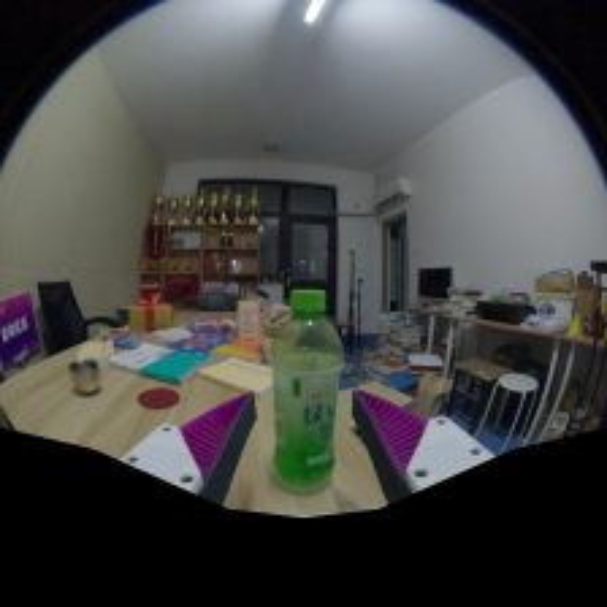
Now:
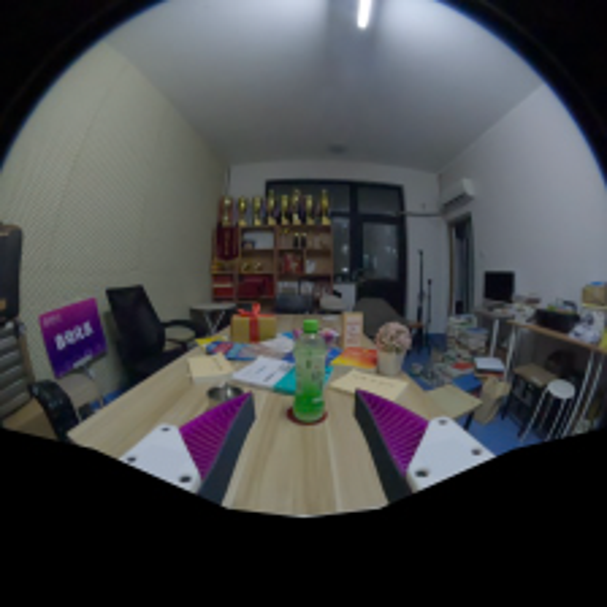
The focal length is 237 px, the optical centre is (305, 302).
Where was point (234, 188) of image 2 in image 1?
[168, 187]
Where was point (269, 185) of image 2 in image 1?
[202, 184]
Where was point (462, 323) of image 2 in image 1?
[393, 320]
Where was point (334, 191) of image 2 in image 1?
[265, 190]
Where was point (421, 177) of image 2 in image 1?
[356, 178]
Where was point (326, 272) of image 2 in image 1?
[252, 272]
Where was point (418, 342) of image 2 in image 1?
[350, 343]
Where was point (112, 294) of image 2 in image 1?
[43, 288]
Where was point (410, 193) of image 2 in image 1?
[343, 194]
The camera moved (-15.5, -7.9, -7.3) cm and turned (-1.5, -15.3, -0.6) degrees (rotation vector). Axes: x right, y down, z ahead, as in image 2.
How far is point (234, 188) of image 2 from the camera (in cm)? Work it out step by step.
In image 1: (168, 187)
Lens distortion: too large to triangulate
Depth by eye ~ 351.7 cm
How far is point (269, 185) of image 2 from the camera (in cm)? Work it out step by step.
In image 1: (202, 184)
Lens distortion: too large to triangulate
Depth by eye ~ 349.5 cm
